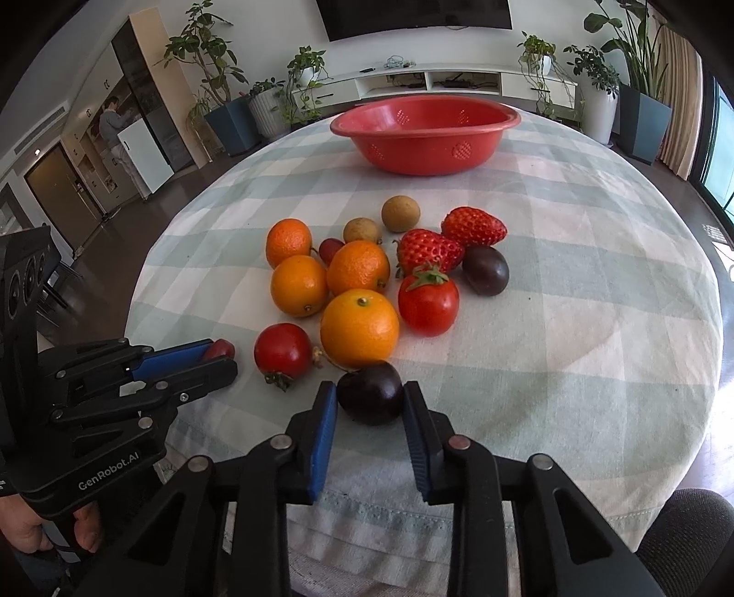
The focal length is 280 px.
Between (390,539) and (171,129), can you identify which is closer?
(390,539)

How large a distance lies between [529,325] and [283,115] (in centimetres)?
240.7

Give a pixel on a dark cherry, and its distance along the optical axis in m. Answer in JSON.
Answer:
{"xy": [370, 398], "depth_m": 0.108}

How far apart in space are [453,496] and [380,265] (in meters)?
0.12

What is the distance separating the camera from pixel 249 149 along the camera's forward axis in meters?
2.06

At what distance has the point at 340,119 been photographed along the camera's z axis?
25.0 cm

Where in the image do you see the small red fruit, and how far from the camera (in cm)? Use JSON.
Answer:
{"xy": [219, 350], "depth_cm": 15.1}

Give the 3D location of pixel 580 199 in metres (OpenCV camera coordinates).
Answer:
(0.197, -0.111, 0.188)

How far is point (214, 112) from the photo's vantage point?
1.68 metres

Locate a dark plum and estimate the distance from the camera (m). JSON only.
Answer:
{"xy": [485, 270], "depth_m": 0.140}

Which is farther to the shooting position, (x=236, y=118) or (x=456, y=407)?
(x=236, y=118)

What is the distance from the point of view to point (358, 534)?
0.09 meters

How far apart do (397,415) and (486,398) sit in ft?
0.14

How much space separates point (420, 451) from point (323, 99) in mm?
2260

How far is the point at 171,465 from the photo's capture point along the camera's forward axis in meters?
0.12

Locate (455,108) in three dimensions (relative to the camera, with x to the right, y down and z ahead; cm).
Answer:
(11.1, -26.6, 27.0)

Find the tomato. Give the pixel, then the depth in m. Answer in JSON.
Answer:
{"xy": [283, 350], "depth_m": 0.135}

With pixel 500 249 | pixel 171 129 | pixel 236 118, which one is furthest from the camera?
pixel 171 129

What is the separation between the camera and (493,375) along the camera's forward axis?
12.6 cm

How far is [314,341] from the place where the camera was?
6.36 inches

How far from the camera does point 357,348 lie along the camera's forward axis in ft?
0.41
